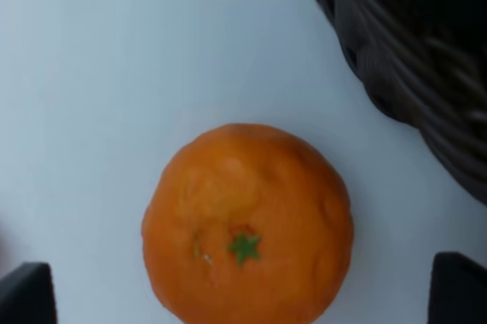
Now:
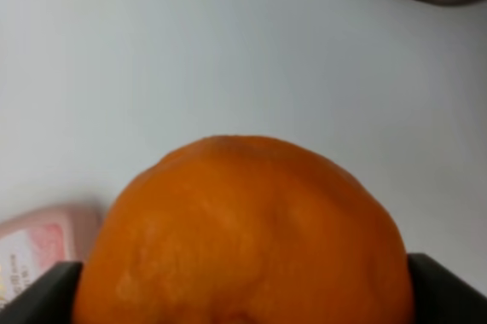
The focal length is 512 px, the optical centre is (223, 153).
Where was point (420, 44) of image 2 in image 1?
[428, 187]
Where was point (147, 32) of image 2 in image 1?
[147, 50]
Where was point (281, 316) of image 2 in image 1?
moved
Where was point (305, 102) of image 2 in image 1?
hidden
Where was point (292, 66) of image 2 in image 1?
hidden
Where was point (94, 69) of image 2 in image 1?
[68, 64]
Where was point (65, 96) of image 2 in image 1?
[20, 81]
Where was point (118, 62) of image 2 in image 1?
[100, 69]
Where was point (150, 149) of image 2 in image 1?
[98, 182]
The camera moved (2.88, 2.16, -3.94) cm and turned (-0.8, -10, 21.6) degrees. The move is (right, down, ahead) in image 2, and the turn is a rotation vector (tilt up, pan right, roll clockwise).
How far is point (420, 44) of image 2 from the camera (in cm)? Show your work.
In image 1: (428, 187)
Lens distortion: small
With the camera's turn undone = (428, 187) rotated by (0.8, 10, -21.6) degrees = (535, 80)
Shift in x = 535 - 420 = 115 px
Pixels from centre = 535 - 223 = 312 px
Depth = (focal length * move right - pixels from centre * move ahead) / shift = (512 * 2.88 - 312 * (-3.94)) / 115 = (1474.56 - (-1229.28)) / 115 = 2703.84 / 115 = 23.5 cm
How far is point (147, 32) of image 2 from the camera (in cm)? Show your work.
In image 1: (147, 50)
Lens distortion: small
With the camera's turn undone = (147, 50) rotated by (0.8, 10, -21.6) degrees = (201, 63)
Shift in x = 201 - 147 = 54 px
Pixels from centre = 201 - 223 = -22 px
Depth = (focal length * move right - pixels from centre * move ahead) / shift = (512 * 2.88 - (-22) * (-3.94)) / 54 = (1474.56 - 86.68) / 54 = 1387.88 / 54 = 25.7 cm
